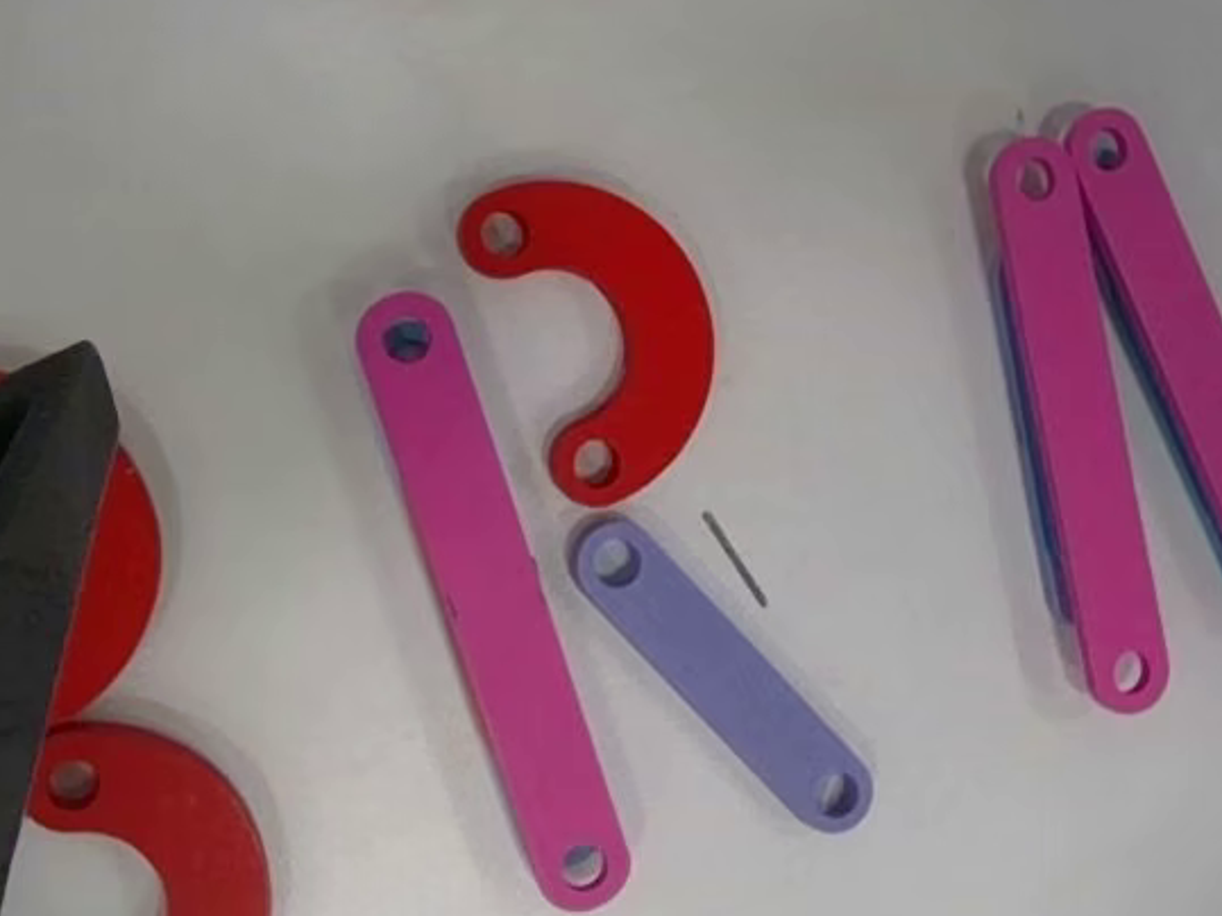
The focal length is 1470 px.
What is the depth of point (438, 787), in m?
0.302
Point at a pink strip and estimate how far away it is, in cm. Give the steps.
Location: (454, 484)
Edges: (390, 295), (594, 906)
Apparent size = sqrt((594 - 390)^2 + (906 - 295)^2) = 644 px
Physical size: about 13.2 cm
Depth = focal length * physical size / apparent size = 1470 * 13.2 / 644 = 30.1 cm
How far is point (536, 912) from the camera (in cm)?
30.7
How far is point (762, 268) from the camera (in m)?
0.318
